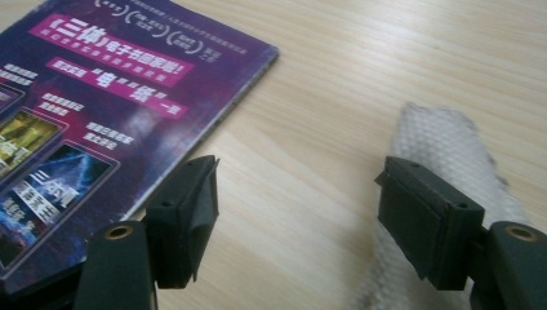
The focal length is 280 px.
the spot at pixel <448, 35> distance from viewpoint: 20.2 cm
closer one (the spot at pixel <379, 67>, the spot at pixel <338, 221>): The spot at pixel <338, 221>
lens-to-spot at pixel <537, 158> distance: 15.3 cm
distance from camera to the spot at pixel <114, 21>: 21.2 cm
distance camera to the spot at pixel <467, 251>: 6.7 cm
the spot at pixel <201, 167> range from camera: 8.6 cm
dist the spot at pixel <338, 221> to the spot at pixel <467, 251>: 7.7 cm
the spot at pixel <537, 158> → the spot at pixel <114, 21> length: 29.1 cm
